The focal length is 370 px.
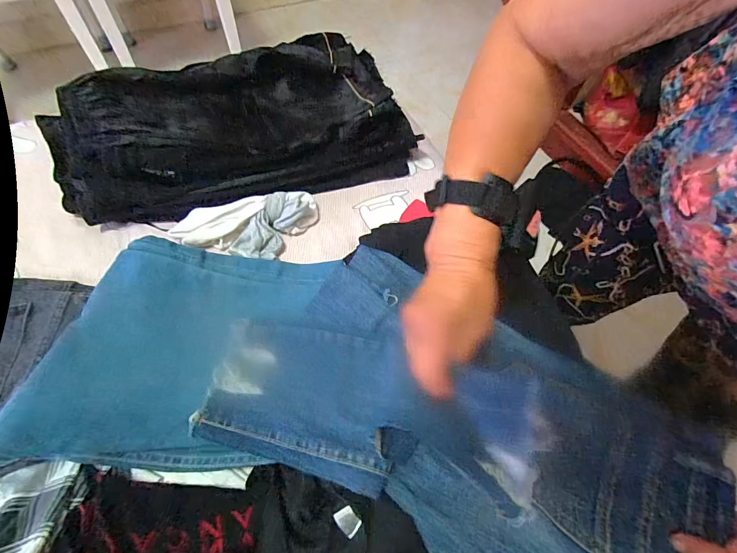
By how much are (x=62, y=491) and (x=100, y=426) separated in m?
0.055

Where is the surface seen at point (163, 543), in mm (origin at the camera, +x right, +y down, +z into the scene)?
(-168, 219, 304)

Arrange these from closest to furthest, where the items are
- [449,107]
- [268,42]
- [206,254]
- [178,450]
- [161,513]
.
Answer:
1. [161,513]
2. [178,450]
3. [206,254]
4. [449,107]
5. [268,42]

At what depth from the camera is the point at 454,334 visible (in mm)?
297

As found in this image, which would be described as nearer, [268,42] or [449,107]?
[449,107]

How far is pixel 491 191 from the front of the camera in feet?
1.007

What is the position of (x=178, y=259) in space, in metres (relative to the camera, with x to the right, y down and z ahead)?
(-0.243, -0.022, 0.475)

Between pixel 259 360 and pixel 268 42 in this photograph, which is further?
pixel 268 42

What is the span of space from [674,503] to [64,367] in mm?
622

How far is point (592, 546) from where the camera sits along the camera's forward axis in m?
0.345

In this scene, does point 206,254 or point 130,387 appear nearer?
point 130,387

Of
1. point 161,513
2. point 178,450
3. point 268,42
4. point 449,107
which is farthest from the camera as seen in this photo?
point 268,42

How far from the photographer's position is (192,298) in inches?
18.01

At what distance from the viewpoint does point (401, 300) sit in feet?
1.362

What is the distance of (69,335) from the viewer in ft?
1.300

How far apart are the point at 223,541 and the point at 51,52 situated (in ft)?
6.399

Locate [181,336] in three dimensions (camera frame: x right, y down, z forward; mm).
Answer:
(-219, 70, 435)

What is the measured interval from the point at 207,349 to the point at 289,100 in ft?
1.476

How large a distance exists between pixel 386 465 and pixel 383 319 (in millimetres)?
146

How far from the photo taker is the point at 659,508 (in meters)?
0.365

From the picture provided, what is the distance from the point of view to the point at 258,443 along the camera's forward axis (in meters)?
0.376

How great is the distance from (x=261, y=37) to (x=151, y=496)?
1.785 meters

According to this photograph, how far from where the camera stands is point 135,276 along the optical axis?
1.487 ft
